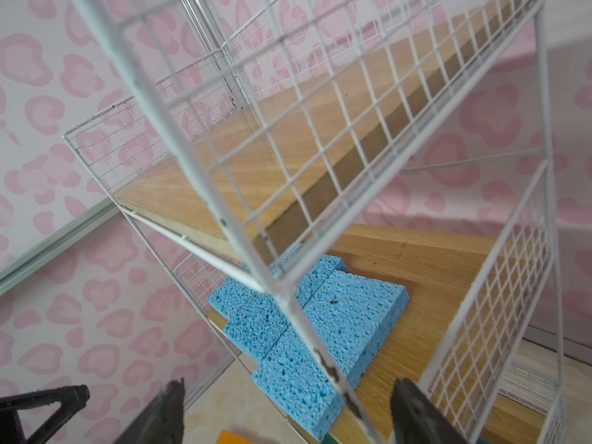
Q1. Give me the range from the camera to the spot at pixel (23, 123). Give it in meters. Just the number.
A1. 0.471

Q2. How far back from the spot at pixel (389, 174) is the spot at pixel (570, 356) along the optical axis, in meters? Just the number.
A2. 0.298

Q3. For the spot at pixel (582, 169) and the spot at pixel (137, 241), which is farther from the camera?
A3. spot at pixel (137, 241)

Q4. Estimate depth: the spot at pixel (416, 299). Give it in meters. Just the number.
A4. 0.234

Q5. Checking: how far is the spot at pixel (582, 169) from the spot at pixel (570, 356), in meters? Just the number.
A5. 0.241

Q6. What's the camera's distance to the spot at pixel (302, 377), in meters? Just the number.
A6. 0.213

